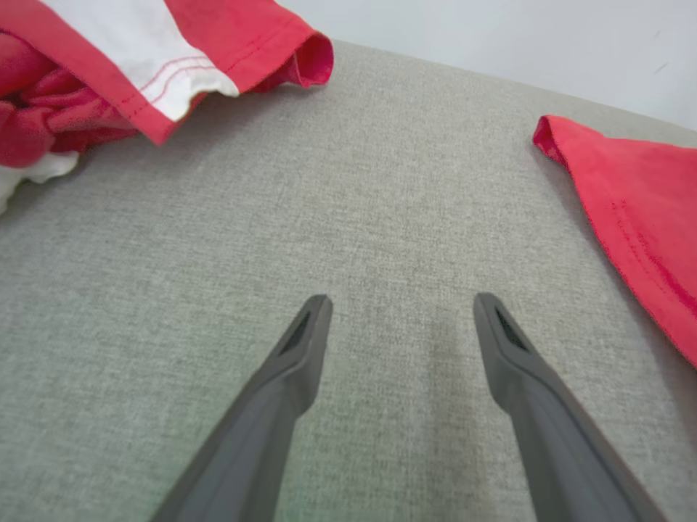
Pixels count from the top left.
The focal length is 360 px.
Looking through the camera, pixel (x=29, y=222) is about 5.3 inches away.
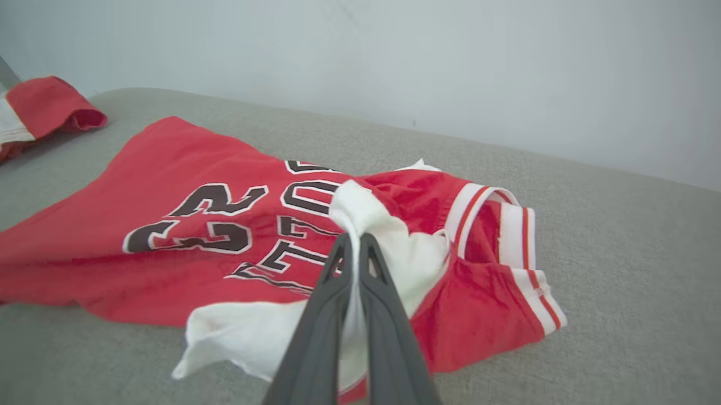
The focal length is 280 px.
Looking through the camera, pixel (x=544, y=365) is about 6.3 inches away.
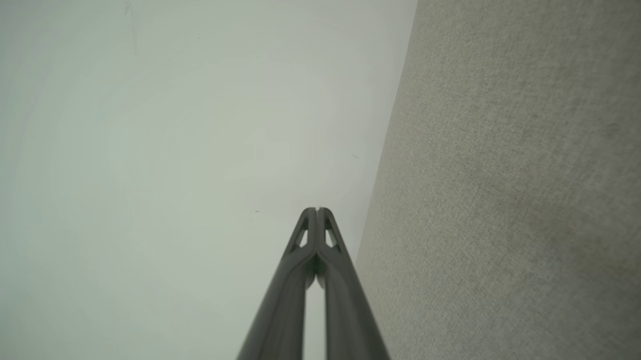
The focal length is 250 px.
Looking through the camera, pixel (x=325, y=19) is about 18.0 inches away.
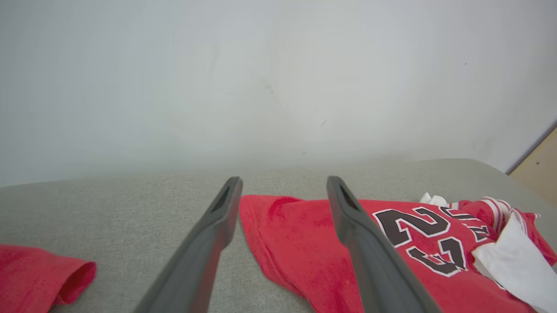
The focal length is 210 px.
Looking through the camera, pixel (x=219, y=72) is about 14.8 inches away.
